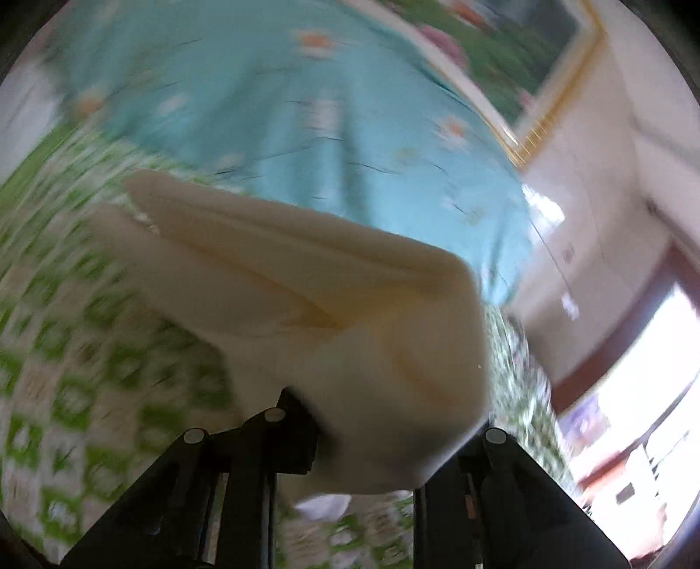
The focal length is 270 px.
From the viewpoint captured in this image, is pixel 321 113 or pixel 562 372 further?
pixel 562 372

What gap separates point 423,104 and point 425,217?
254 millimetres

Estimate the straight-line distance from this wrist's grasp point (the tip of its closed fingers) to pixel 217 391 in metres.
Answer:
0.145

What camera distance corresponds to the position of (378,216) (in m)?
0.519

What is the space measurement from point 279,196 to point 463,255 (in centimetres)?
49.4

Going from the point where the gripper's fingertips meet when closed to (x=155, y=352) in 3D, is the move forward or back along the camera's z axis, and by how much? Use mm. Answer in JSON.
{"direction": "forward", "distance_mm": 59}

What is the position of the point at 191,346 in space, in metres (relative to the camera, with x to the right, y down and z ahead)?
(-0.143, 0.048, 0.220)

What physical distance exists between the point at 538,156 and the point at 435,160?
61.5 cm

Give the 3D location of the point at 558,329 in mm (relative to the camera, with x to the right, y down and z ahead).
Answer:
(1486, 246, 1434)

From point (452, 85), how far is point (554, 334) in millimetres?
1731

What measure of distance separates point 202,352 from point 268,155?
332 mm

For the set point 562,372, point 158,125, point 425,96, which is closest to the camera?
point 158,125

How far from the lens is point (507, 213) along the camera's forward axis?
0.655 m

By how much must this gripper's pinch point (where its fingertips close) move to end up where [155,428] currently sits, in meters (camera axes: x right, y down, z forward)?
(-0.143, 0.067, 0.019)

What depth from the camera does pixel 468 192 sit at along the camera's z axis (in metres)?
0.571

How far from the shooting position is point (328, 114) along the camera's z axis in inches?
14.38

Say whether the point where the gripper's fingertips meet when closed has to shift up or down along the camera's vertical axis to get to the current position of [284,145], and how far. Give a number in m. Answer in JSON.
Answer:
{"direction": "up", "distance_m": 0.279}

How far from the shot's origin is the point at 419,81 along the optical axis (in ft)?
1.355

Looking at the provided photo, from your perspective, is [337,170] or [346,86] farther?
[337,170]

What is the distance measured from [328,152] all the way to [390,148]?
4.67 inches

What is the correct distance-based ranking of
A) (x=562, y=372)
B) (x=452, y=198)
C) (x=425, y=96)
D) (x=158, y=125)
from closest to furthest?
(x=158, y=125), (x=425, y=96), (x=452, y=198), (x=562, y=372)

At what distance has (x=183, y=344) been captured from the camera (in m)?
0.215

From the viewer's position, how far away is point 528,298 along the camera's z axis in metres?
1.275

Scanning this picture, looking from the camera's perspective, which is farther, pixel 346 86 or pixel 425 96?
pixel 425 96

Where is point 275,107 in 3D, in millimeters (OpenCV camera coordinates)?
(-107, -291, 340)

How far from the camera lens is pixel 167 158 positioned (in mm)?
332

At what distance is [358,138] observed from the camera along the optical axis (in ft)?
1.331
